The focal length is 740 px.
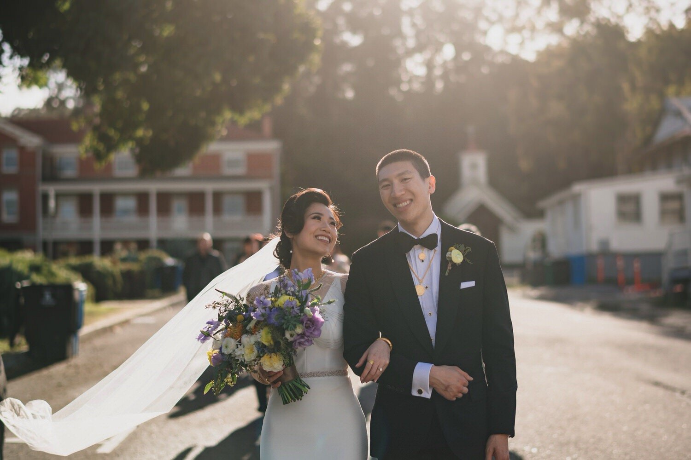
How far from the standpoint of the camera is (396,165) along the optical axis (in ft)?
13.1

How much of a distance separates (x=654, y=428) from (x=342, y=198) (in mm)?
47676

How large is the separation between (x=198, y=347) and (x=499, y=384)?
210cm

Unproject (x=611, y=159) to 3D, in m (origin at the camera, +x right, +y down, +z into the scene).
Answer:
(20.35, -5.37, 56.78)

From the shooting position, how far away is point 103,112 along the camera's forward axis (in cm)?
1830

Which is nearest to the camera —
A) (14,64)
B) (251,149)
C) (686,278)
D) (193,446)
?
(193,446)

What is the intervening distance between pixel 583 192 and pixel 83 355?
93.9 feet

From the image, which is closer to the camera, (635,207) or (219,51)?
(219,51)

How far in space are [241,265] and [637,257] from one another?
33.2 metres

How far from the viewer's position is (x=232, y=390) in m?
10.7

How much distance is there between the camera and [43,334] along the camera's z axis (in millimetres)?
13062

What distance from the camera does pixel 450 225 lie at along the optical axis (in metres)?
4.02

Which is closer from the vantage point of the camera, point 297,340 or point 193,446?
point 297,340

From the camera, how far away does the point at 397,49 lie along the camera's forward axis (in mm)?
59969

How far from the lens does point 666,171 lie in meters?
41.4

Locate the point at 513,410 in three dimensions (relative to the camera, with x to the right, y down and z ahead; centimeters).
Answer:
(82, 88, 363)

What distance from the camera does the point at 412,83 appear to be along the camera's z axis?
203 feet

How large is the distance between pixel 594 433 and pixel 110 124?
14.4 meters

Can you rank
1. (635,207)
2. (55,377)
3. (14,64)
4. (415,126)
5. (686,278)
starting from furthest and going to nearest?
1. (415,126)
2. (635,207)
3. (686,278)
4. (14,64)
5. (55,377)

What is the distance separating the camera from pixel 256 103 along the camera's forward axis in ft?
60.6

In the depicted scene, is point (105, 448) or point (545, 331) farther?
point (545, 331)

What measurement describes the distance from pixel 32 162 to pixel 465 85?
1369 inches

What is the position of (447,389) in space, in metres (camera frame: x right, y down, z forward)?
(0.49, 0.76, 3.55)
